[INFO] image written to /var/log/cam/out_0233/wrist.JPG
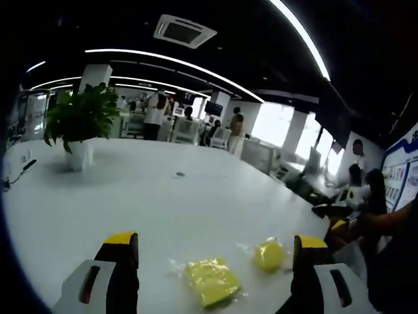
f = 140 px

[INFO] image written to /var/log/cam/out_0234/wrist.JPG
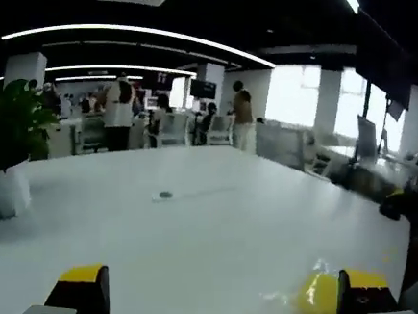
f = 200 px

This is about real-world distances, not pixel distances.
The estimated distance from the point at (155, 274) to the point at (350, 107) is 502.1 cm.
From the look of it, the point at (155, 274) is 27.1 cm from the camera.
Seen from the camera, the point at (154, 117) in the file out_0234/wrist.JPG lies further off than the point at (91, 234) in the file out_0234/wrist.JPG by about 255.4 cm.
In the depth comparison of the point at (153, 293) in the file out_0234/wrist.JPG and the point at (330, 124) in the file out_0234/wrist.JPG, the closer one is the point at (153, 293) in the file out_0234/wrist.JPG.
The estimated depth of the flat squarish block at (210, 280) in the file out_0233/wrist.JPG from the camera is 17.6 cm.
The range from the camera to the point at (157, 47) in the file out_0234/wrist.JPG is 496.7 cm.
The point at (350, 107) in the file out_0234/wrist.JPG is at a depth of 378.5 cm.
